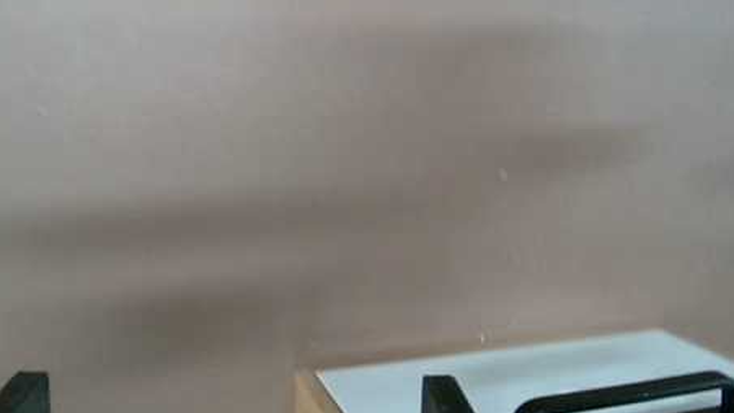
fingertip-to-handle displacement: Right 165mm, then down 112mm, then forward 203mm
